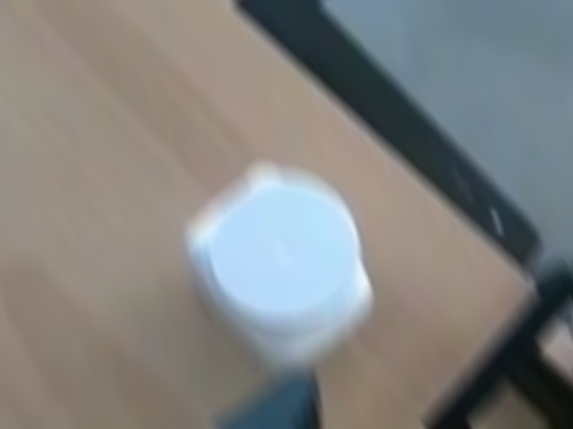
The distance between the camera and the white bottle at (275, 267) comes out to 225 mm.
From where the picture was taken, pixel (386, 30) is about 1432 mm away.
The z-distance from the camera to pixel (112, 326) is 303 mm.
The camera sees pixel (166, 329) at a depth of 304 mm.
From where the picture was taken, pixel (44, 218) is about 312 mm away.
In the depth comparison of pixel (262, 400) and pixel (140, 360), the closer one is pixel (262, 400).
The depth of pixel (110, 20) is 333 mm.
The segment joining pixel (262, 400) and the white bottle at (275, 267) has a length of 131 mm.
